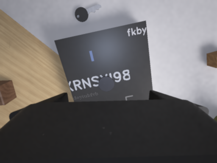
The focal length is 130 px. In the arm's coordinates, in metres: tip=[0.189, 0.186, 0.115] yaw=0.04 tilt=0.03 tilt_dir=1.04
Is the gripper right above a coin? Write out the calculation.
Coin: at (106, 83)
Spot straight below the gripper: (107, 82)
Error right in the picture ≈ -0.002 m
Error up in the picture ≈ -0.002 m
Picture right, in the arm's axes = (cos(yaw), sin(yaw)) = (cos(0.04), sin(0.04)) = (0.999, 0.040)
Picture up, in the arm's axes = (-sin(yaw), cos(yaw)) = (-0.040, 0.999)
Move = error right · picture right + error up · picture up = -0.002 · (0.999, 0.040) + (-0.002) · (-0.040, 0.999) = (-0.002, -0.002) m
New position = tip + move = (0.189, 0.186) + (-0.002, -0.002) = (0.187, 0.184) m
Distance to move = √((-0.002)² + (-0.002)²) = 0.003 m
Lined up (within 0.02 m)? 0.003 < 0.02, so yes
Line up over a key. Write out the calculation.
Key: at (85, 12)
Spot straight below the gripper: (107, 82)
Error right in the picture ≈ -0.028 m
Error up in the picture ≈ 0.096 m
Picture right, in the arm's axes = (cos(yaw), sin(yaw)) = (cos(0.04), sin(0.04)) = (0.999, 0.040)
Picture up, in the arm's axes = (-sin(yaw), cos(yaw)) = (-0.040, 0.999)
Move = error right · picture right + error up · picture up = -0.028 · (0.999, 0.040) + 0.096 · (-0.040, 0.999) = (-0.032, 0.095) m
New position = tip + move = (0.189, 0.186) + (-0.032, 0.095) = (0.157, 0.281) m
Distance to move = √((-0.032)² + 0.095²) = 0.100 m
Lined up to begin with (within 0.02 m)? 0.100 ≥ 0.02, so no
